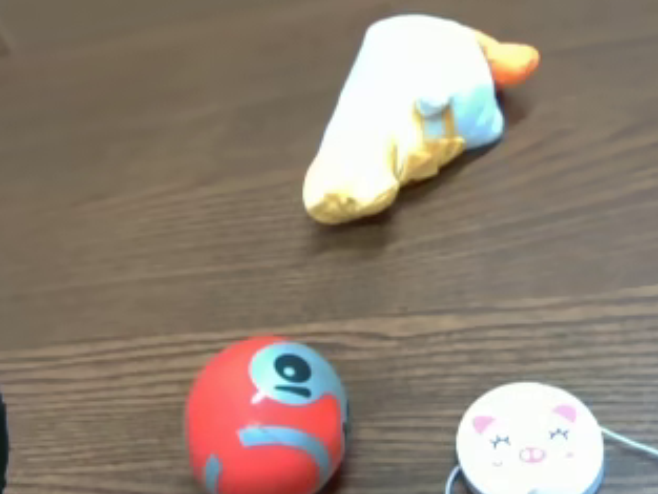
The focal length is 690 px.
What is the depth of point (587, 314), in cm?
28.6
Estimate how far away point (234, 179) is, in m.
0.420
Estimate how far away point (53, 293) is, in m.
0.374
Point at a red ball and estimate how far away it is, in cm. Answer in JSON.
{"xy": [268, 423], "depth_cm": 21.9}
